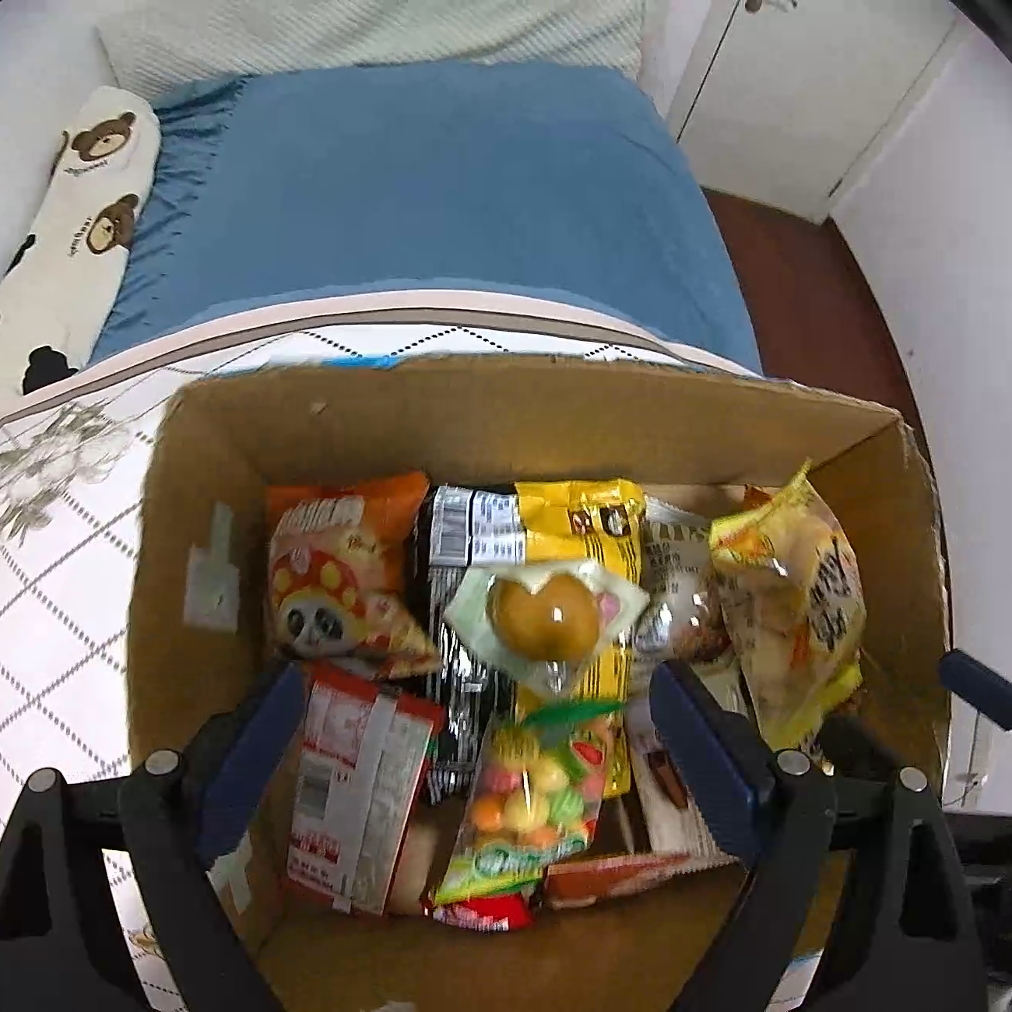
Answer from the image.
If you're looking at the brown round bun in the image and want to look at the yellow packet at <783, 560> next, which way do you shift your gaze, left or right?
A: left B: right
B
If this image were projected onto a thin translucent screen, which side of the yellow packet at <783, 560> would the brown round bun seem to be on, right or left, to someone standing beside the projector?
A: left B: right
A
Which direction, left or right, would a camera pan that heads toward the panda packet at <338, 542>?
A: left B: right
A
